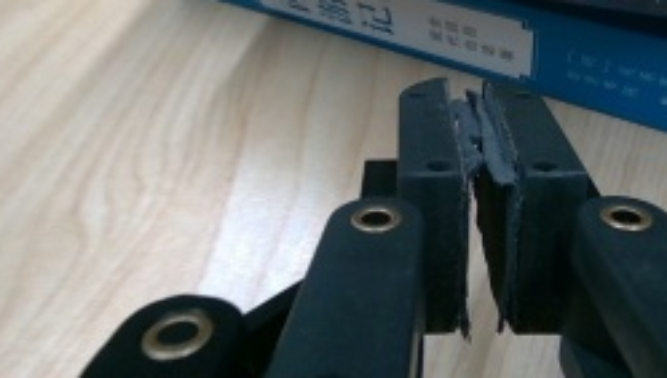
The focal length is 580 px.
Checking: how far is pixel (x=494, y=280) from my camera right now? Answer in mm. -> Estimated at 89 millimetres.
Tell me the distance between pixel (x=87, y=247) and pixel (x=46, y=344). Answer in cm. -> Somewhere around 2.2 centimetres.
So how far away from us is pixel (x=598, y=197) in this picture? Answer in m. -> Around 0.075 metres.
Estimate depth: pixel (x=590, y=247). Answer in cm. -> 6.8 centimetres from the camera.
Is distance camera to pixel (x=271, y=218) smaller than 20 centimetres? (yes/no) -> yes
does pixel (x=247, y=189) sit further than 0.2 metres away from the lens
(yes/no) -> no
